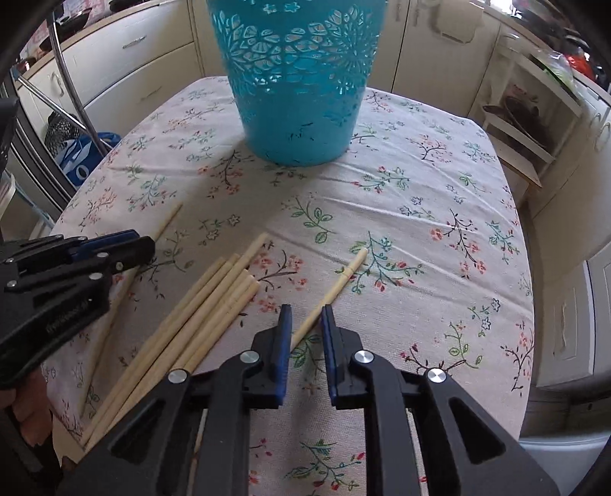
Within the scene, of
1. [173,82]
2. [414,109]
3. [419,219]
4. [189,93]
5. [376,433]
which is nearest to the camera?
[376,433]

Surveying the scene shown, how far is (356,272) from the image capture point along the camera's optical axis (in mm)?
144

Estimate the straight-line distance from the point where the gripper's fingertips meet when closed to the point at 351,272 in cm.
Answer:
4.0

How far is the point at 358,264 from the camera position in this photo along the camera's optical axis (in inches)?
5.75

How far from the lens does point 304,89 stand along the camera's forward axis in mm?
123

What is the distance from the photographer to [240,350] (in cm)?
12.0

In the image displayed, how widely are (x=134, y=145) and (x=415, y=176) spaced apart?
1.063ft

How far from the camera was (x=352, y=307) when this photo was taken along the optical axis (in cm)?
13.3

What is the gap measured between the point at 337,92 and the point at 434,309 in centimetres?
15.6

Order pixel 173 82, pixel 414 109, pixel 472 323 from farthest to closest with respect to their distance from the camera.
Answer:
1. pixel 173 82
2. pixel 414 109
3. pixel 472 323

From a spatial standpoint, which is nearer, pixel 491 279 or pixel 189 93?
pixel 491 279

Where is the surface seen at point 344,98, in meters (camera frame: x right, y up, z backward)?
(0.026, 0.111, -0.138)

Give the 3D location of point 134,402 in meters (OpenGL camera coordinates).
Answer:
(-0.108, -0.092, -0.095)

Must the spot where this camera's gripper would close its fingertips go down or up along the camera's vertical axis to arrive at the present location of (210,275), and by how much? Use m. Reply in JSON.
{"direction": "up", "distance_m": 0.024}

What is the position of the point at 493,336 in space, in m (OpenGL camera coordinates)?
(0.129, -0.056, -0.118)

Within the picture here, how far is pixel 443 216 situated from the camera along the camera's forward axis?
0.17m

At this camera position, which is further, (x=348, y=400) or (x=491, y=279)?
(x=491, y=279)

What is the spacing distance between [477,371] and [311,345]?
11.1 cm

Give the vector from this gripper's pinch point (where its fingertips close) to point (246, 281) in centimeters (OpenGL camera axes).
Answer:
(-3.8, 2.1, -1.0)

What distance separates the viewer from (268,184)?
0.18 metres

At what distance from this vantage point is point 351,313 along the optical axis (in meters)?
0.13

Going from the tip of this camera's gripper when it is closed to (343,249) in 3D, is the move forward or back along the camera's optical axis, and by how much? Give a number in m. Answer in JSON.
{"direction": "forward", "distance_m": 0.022}

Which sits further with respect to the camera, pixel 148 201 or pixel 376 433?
pixel 148 201

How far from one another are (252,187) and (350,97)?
0.10m

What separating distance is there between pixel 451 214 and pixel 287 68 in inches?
6.48

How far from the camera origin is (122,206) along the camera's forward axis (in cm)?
16.9

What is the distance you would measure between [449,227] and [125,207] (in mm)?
283
